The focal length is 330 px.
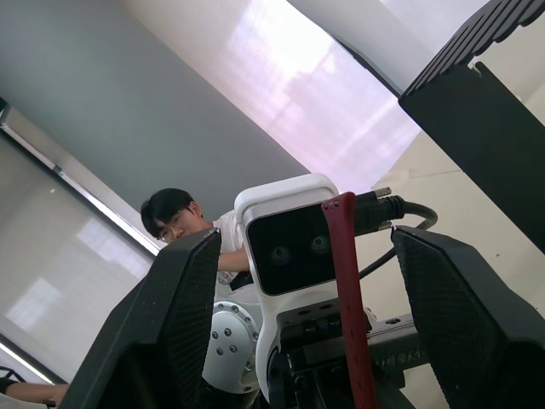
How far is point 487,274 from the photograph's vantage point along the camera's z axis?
0.068m

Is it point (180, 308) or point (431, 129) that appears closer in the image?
point (180, 308)

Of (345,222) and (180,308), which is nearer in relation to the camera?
(180,308)

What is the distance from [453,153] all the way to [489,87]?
0.037 meters

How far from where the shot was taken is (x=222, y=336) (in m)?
0.224

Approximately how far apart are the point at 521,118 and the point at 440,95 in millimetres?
47

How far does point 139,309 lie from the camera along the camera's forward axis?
62mm

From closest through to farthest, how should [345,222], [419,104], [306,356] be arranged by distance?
[345,222] → [306,356] → [419,104]

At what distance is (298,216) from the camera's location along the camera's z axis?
141 millimetres

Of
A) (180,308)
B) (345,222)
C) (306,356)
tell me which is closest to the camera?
(180,308)

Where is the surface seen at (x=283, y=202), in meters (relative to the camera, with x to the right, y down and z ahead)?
(0.005, -0.001, 0.143)

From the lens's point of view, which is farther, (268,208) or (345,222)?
(268,208)

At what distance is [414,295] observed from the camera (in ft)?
0.313

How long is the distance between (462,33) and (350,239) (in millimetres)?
133

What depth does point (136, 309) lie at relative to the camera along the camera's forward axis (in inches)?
2.46

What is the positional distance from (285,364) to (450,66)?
14.7cm

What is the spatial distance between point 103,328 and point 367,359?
6.9 centimetres

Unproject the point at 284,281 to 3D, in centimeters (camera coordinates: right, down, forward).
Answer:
(0.6, 3.5, 15.0)

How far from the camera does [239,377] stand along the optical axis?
22.6 centimetres

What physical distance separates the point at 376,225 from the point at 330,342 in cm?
5.3

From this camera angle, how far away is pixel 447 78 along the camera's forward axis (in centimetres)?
16.4

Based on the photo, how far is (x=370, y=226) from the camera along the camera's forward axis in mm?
147

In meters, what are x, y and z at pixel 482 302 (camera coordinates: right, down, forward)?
(0.039, 0.018, 0.062)
